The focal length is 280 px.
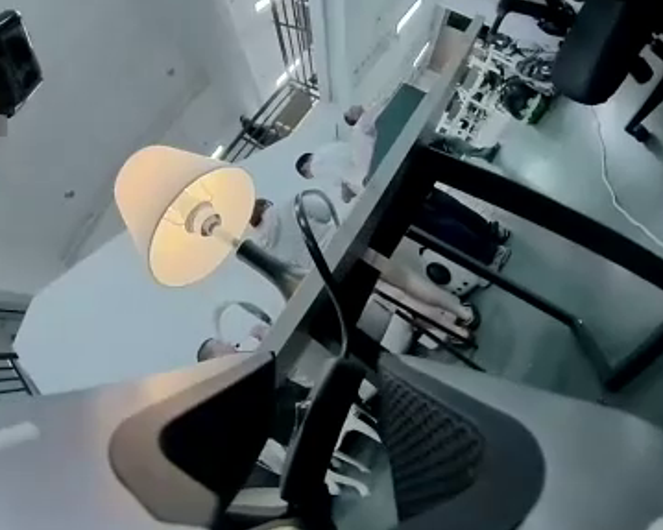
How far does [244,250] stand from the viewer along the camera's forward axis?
384 millimetres

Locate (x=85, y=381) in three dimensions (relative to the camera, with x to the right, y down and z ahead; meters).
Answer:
(-2.297, 1.205, 2.100)

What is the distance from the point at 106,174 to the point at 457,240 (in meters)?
6.42

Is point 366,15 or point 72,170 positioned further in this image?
point 72,170

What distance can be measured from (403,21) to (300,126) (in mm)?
2778

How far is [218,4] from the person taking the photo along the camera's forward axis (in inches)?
122.49

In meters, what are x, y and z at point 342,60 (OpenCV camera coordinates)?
(0.170, -2.783, 3.184)

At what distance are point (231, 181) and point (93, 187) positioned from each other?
6.38 meters

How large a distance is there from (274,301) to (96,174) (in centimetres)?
518.4

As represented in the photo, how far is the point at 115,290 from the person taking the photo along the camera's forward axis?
7.541ft

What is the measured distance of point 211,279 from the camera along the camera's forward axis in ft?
7.67

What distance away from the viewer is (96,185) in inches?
179.31

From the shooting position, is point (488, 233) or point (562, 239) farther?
point (488, 233)

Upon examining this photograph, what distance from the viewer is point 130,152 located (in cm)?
480.7

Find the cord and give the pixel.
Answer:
[311,239]

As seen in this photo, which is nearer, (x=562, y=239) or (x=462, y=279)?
(x=562, y=239)

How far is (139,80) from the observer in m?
3.90

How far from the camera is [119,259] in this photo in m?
2.36
